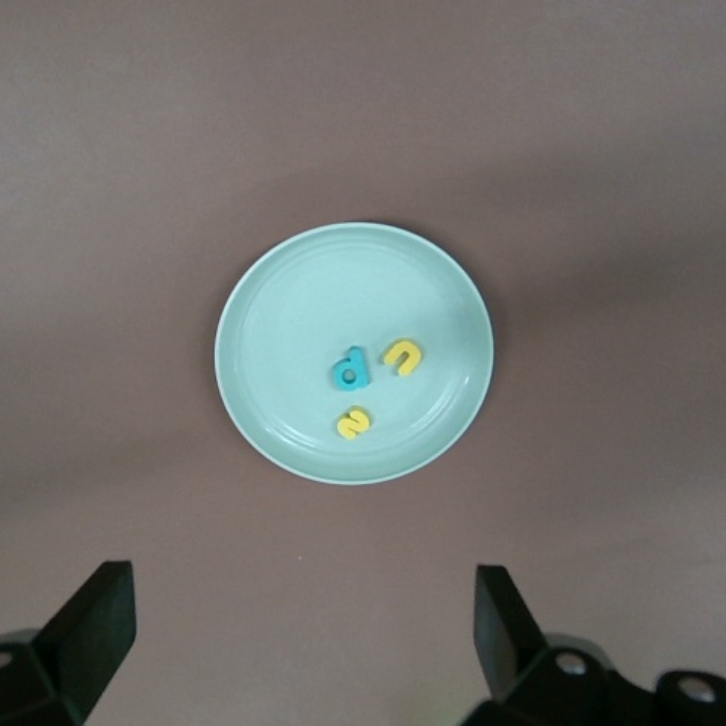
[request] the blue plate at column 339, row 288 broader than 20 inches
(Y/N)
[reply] N.
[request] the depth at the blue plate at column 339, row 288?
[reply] 41.8 centimeters.
